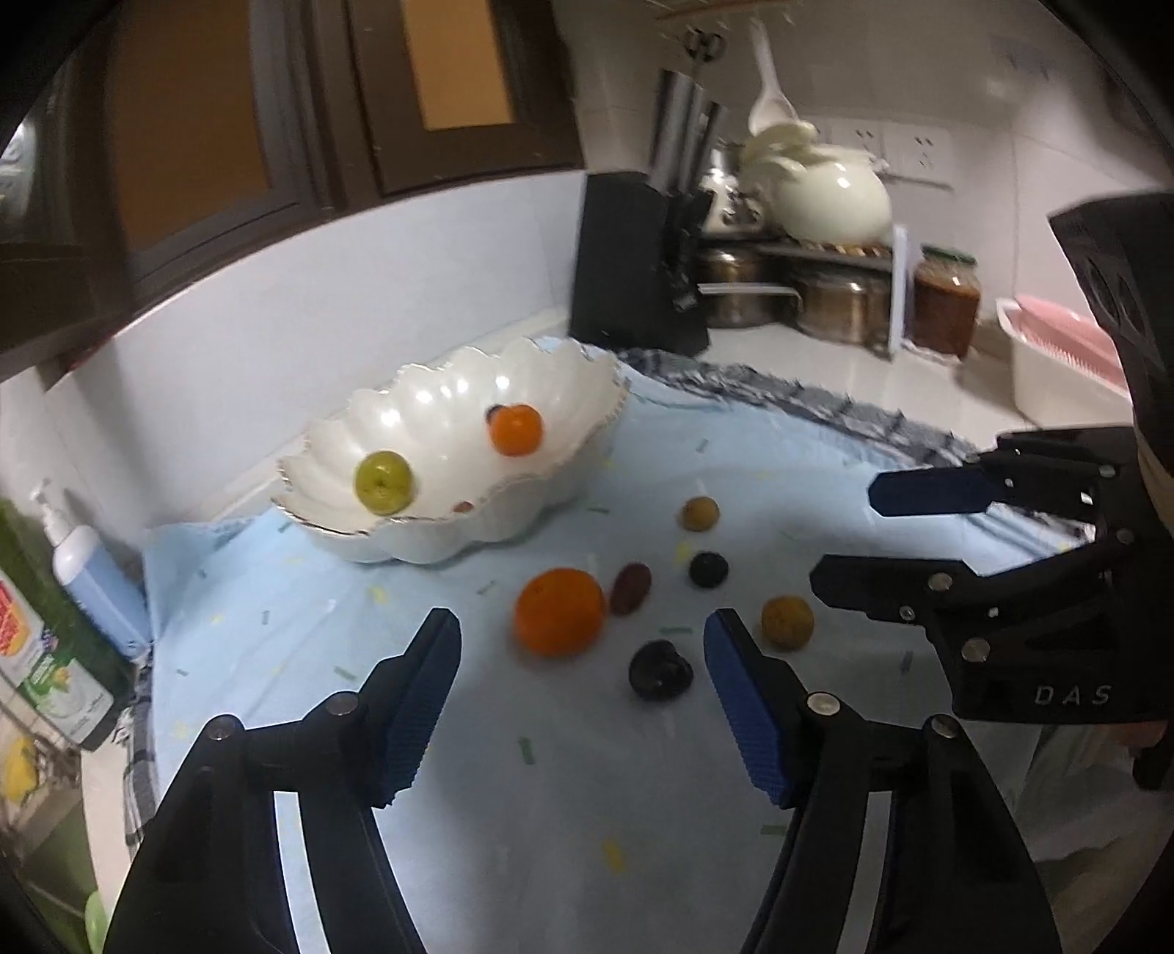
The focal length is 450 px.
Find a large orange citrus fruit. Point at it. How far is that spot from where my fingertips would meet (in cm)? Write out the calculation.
Where the fingertips would meet: at (580, 616), depth ≈ 13.1 cm
Large orange citrus fruit: at (560, 611), depth ≈ 20.5 cm
Ahead = object depth − fingertip depth = 20.5 − 13.1 = 7.4 cm
Right of the fingertips ≈ -1.0 cm
Down from the fingertips ≈ 1.8 cm
Straight-line distance = √(ahead² + right² + down²) = √(7.4² + (-1.0)² + 1.8²) = 7.7 cm
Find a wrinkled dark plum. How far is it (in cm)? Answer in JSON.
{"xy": [659, 668], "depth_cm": 18.4}
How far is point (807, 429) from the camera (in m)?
0.312
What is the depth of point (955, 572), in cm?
8.5
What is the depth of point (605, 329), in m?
0.515
